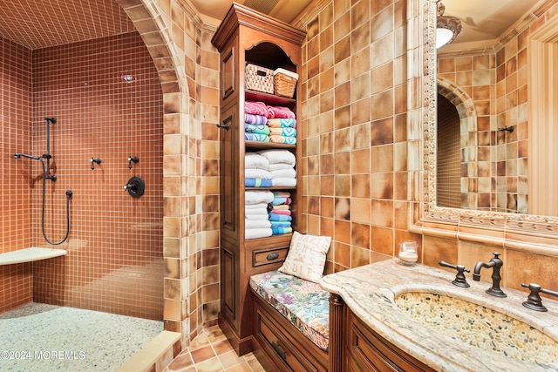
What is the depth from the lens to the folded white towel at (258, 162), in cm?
185.1
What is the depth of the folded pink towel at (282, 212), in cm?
200.0
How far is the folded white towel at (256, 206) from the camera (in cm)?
187.3
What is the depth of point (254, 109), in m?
1.863
